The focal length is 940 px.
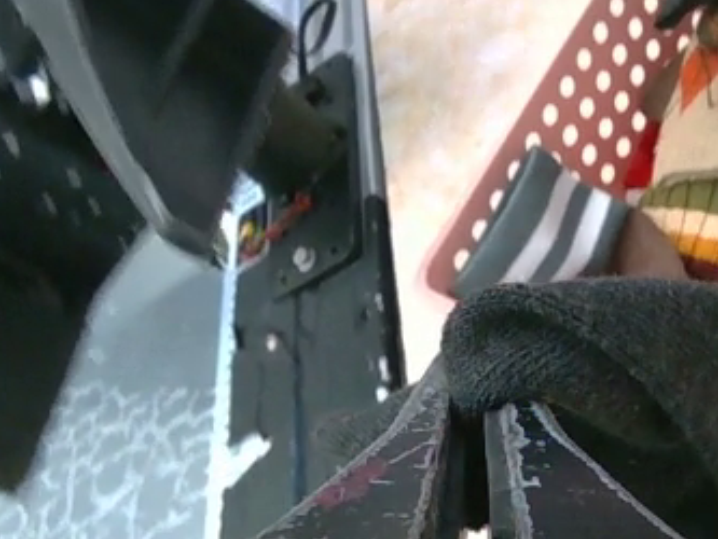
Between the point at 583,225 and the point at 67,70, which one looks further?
the point at 583,225

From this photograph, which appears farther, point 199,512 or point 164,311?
point 164,311

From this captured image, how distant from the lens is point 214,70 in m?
0.227

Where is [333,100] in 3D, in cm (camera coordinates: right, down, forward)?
(-1.5, -11.8, 65.9)

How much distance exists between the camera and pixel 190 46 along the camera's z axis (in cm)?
22.5

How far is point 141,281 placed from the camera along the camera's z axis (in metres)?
0.721

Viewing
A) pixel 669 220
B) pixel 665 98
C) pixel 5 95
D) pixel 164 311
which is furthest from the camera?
pixel 164 311

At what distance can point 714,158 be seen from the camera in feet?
1.119

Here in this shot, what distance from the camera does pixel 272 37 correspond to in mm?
239

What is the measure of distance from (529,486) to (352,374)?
0.421 m

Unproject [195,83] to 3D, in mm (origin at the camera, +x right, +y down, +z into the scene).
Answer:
(-36, -43, 220)

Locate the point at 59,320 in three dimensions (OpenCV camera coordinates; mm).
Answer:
(-82, 14, 277)

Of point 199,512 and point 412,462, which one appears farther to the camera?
point 199,512

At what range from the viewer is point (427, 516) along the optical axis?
3.35 inches

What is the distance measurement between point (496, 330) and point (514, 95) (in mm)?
432

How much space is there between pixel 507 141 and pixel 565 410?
282mm

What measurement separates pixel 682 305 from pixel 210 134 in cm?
12.0

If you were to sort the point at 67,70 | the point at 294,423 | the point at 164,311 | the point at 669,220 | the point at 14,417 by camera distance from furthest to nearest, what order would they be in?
the point at 164,311 > the point at 294,423 > the point at 669,220 > the point at 14,417 > the point at 67,70

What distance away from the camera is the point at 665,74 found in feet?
1.343

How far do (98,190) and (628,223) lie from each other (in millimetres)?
218

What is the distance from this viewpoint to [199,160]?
20.3 cm

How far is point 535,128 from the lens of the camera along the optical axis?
392mm

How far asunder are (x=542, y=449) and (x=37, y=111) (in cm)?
21.2
